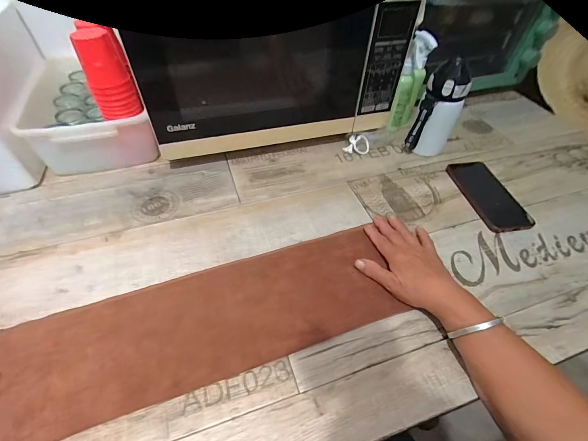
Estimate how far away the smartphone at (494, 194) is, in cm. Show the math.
Edges: (457, 163), (517, 230)
True size across the line of sight ≈ 16.1 cm
Size in the image = √((517 - 457)² + (230 - 163)²) = 90 px
Focal length ≈ 310 px
Depth = focal length · true size / size in the image = 310 · 16.1 / 90 = 55.5 cm
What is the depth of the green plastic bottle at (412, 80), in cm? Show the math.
Edges: (428, 30), (393, 131)
True size across the line of sight ≈ 21.7 cm
Size in the image = √((428 - 393)² + (131 - 30)²) = 107 px
Depth = focal length · true size / size in the image = 310 · 21.7 / 107 = 62.9 cm
